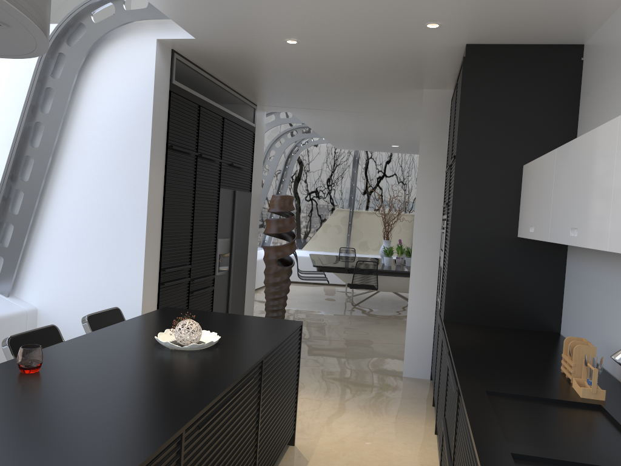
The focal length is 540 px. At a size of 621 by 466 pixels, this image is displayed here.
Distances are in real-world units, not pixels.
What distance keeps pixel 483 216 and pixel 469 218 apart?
0.10 metres

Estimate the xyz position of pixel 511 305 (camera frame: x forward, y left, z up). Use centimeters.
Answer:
(390, -146, -53)

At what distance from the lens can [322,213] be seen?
12309 millimetres

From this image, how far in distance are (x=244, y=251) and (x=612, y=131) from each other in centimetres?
504

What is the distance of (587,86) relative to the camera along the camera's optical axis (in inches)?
143

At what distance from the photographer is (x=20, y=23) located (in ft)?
3.64

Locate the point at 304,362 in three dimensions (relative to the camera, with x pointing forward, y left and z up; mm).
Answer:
(5742, 62, -1382)

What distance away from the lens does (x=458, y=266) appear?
3.97m

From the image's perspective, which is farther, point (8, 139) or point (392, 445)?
point (8, 139)

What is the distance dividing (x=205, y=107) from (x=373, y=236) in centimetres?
768

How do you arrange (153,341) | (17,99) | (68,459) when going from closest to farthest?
(68,459) → (153,341) → (17,99)

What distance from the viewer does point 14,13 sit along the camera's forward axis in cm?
105

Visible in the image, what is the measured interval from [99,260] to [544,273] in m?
3.48

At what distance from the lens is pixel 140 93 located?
4.35 m

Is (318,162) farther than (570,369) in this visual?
Yes

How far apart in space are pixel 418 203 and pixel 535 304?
1.81m

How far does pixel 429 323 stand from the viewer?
5.41 metres

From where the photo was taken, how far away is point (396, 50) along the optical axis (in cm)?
418

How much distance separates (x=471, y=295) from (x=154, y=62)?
10.1ft

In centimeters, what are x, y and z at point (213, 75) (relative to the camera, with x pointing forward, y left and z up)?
(538, 97, 157)

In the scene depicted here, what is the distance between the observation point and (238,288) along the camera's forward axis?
6536 millimetres

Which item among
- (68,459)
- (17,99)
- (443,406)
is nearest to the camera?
(68,459)

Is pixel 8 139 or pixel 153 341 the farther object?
pixel 8 139
